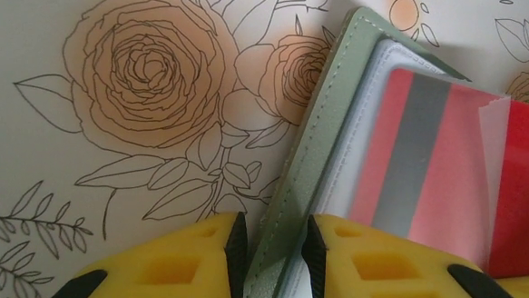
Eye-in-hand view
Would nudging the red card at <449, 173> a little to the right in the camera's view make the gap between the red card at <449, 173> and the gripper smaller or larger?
larger
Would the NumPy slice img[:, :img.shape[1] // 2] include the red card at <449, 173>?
no
